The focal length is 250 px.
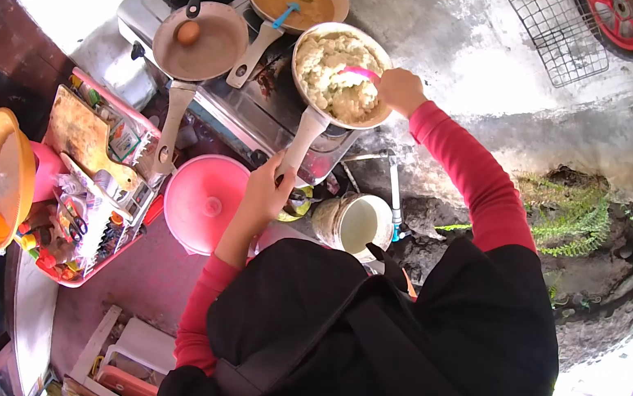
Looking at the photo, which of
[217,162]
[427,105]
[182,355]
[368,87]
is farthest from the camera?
[217,162]

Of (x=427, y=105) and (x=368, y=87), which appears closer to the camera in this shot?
(x=427, y=105)

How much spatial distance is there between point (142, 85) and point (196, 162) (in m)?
0.554

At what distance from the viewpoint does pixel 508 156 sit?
0.657m

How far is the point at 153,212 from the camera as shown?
105.8 centimetres

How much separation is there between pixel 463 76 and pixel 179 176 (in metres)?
0.935

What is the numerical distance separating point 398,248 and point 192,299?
121.9cm

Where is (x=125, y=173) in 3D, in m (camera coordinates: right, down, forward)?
(-0.442, -0.058, 0.457)

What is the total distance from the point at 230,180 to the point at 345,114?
0.448m

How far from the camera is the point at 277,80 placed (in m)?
0.518

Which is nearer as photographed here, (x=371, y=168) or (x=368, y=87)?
(x=368, y=87)

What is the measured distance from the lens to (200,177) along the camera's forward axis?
2.509ft

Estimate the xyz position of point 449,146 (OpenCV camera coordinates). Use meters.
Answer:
(0.191, -0.074, 0.322)

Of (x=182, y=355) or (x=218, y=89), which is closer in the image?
(x=182, y=355)

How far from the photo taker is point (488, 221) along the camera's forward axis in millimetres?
258

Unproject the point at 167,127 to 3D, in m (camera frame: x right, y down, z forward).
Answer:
(-0.255, -0.121, 0.365)

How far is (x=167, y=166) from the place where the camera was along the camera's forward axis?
362 millimetres

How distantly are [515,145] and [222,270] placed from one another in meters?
0.869

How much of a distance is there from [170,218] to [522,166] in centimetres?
118.2

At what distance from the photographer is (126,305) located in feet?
3.183

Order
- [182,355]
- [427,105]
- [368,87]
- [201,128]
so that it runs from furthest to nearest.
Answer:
[201,128], [368,87], [427,105], [182,355]

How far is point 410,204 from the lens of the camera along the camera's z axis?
1.207 metres

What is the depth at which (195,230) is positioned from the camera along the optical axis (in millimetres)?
730
